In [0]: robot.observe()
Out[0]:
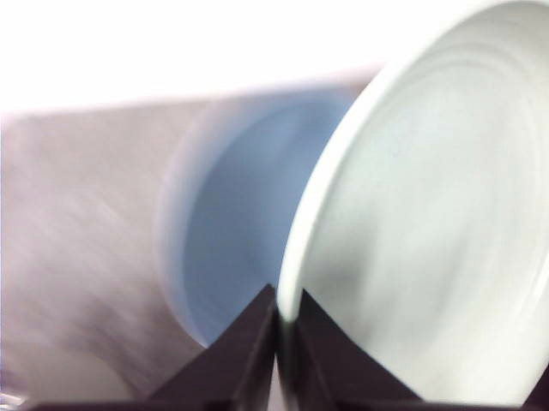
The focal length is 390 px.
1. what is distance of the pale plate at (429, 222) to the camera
17.5 cm
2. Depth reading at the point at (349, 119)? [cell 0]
10.3 cm
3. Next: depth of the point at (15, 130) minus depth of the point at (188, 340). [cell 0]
39.6 cm
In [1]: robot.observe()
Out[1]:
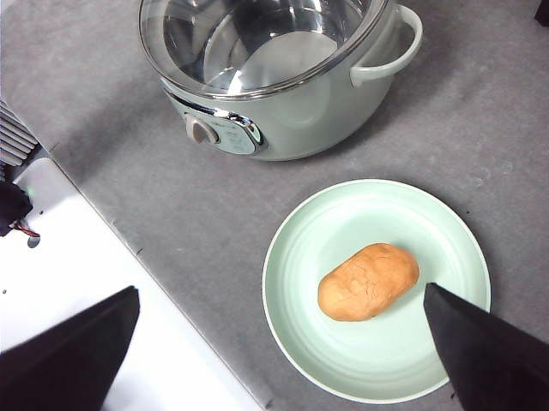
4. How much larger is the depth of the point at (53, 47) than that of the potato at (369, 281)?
29.4 cm
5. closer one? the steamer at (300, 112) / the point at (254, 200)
the steamer at (300, 112)
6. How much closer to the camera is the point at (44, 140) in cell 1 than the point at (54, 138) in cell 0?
17.2 cm
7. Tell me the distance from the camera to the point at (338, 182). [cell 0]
12.4 cm
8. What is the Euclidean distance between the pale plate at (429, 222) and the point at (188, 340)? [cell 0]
31.7 cm
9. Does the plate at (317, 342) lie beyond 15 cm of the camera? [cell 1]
yes
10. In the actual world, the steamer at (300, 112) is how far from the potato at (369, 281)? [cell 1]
15.8 cm
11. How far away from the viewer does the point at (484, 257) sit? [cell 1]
36.0 cm
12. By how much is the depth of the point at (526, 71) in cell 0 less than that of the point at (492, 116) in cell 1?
24.4 cm
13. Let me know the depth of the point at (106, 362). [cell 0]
43.5 cm
